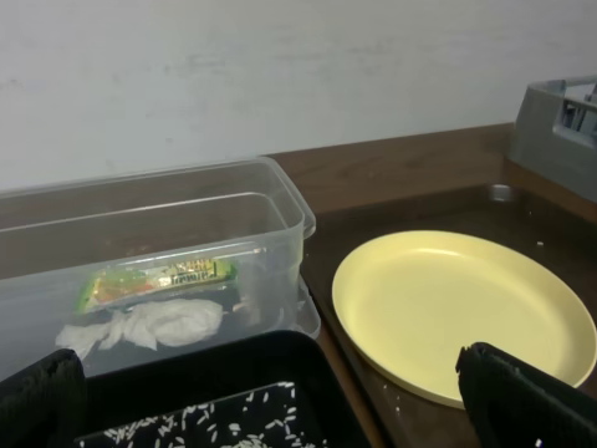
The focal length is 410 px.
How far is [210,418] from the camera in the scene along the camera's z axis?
0.25 metres

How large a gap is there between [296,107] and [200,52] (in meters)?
0.16

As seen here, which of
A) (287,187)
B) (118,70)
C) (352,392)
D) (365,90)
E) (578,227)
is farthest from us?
(365,90)

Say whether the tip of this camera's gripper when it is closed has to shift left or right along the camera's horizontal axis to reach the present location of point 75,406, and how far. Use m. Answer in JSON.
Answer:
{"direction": "left", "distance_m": 0.044}

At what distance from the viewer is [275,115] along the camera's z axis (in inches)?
23.49

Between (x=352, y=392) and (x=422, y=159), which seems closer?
(x=352, y=392)

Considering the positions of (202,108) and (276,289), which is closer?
(276,289)

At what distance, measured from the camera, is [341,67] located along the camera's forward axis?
0.59 meters

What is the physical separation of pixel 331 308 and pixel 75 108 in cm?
42.7

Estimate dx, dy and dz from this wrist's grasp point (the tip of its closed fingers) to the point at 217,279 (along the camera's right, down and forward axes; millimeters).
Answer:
(-45, 2, 164)

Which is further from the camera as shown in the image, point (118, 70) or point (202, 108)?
point (202, 108)

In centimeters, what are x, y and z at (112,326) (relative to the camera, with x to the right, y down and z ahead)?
(-12.3, 6.8, 25.8)

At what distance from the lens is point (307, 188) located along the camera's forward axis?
52.3 centimetres

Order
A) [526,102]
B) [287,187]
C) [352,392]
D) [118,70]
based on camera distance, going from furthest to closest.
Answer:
1. [526,102]
2. [118,70]
3. [287,187]
4. [352,392]

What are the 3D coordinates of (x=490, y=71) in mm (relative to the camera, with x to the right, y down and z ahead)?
(306, -245, 669)

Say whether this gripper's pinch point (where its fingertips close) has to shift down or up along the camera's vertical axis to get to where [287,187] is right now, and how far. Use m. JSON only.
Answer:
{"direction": "up", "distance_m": 0.061}

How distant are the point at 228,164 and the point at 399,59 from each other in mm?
391

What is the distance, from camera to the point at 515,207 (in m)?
0.47

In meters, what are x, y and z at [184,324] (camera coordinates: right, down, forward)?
(-0.081, 0.071, 0.281)

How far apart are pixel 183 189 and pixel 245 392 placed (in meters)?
0.17

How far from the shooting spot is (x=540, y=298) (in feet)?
1.11

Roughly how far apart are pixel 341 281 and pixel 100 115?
40.2 centimetres

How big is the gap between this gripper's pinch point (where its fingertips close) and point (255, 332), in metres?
0.21

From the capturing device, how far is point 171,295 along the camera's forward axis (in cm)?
25.8

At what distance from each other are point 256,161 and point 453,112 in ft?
1.53

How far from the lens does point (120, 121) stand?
0.53 meters

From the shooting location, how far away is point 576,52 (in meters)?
0.70
